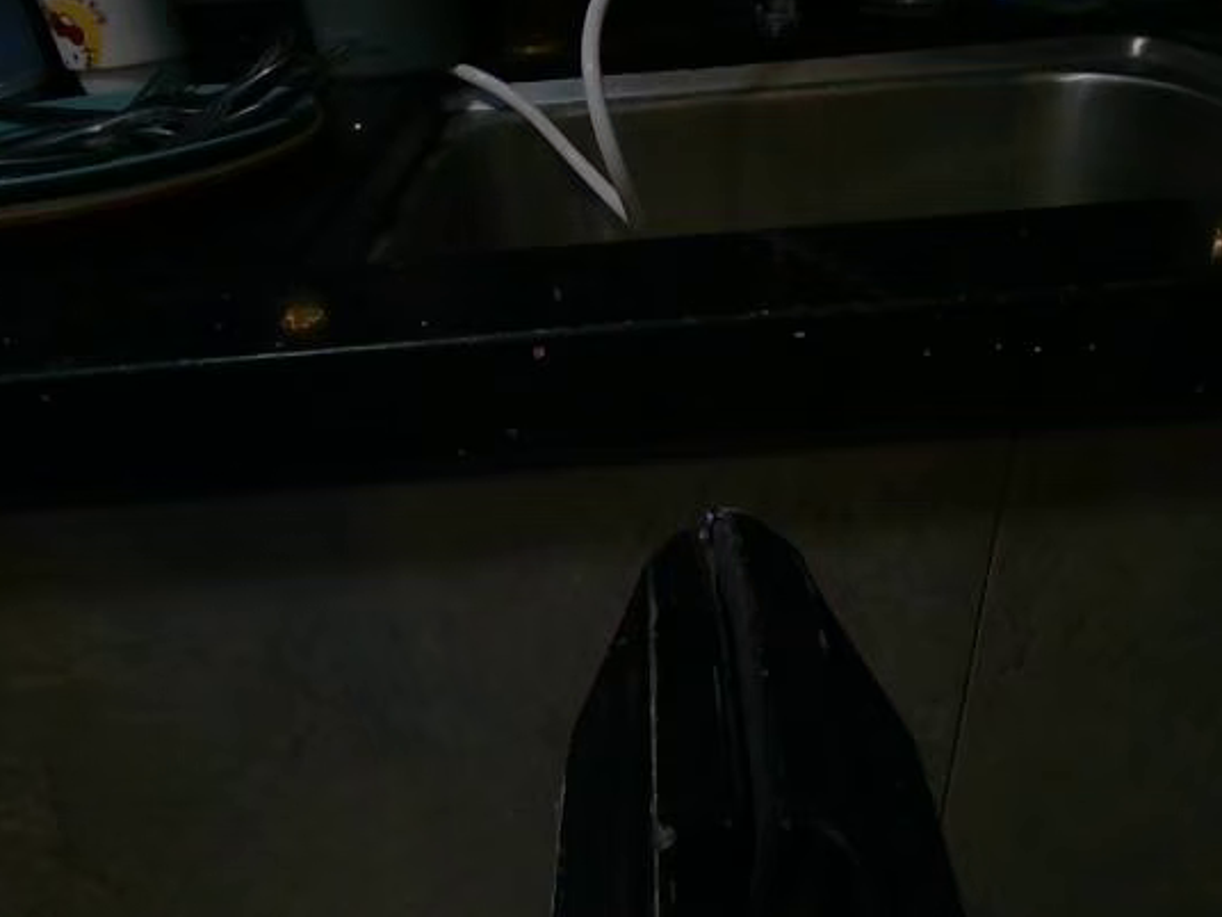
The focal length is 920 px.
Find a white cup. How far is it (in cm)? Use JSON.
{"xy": [110, 17], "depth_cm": 61.2}
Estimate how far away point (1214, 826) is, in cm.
44.2
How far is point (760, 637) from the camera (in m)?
0.080
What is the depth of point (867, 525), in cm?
33.4
